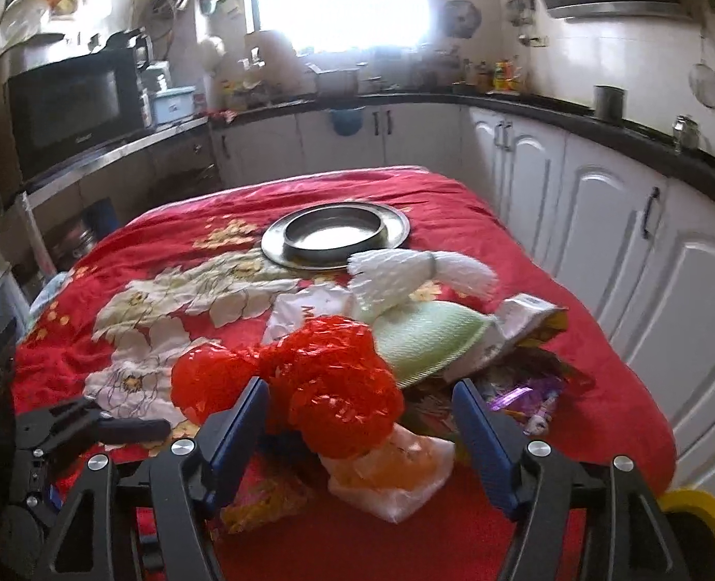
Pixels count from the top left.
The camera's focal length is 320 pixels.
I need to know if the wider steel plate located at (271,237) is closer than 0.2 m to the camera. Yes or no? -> no
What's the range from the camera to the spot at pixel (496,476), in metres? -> 0.073 m
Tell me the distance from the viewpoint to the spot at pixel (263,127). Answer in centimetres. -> 138.9 cm
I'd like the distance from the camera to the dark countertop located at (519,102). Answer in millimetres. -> 927 mm
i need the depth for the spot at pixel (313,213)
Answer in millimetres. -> 473 mm
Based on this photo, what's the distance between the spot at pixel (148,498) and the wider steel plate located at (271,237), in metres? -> 0.401 m
